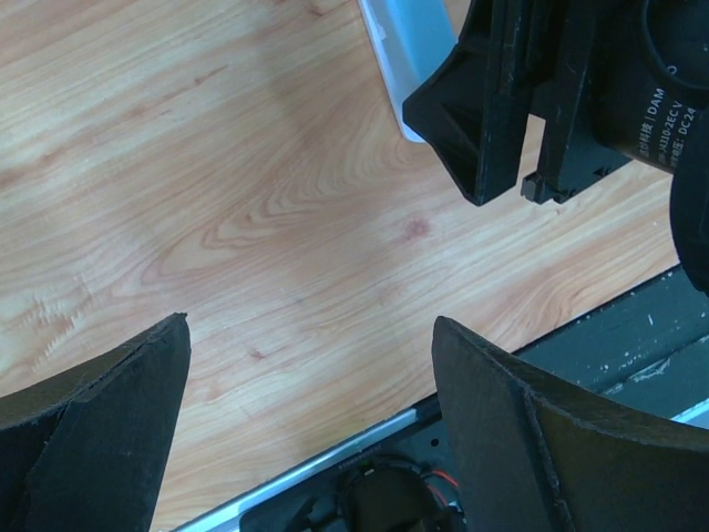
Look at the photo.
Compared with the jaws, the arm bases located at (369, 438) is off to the right.
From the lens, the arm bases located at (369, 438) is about 34.0 centimetres away.
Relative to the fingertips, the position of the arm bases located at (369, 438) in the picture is lower.
